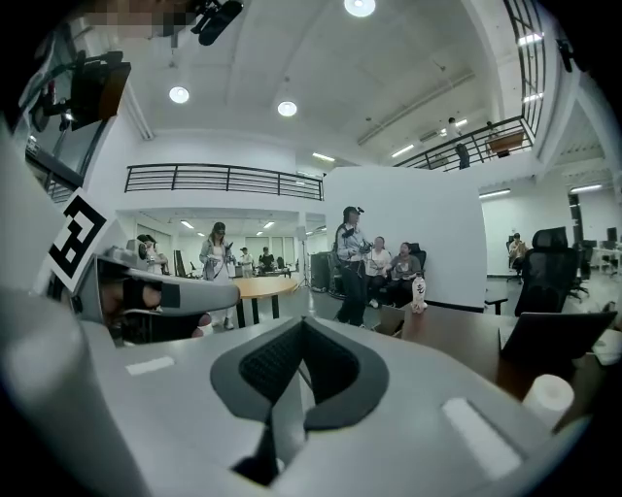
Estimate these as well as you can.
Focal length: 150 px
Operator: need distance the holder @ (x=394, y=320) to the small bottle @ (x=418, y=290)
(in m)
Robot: 0.35
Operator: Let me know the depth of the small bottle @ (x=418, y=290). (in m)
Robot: 0.63
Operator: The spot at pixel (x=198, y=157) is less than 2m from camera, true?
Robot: no
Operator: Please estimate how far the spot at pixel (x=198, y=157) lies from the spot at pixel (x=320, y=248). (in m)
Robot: 4.80
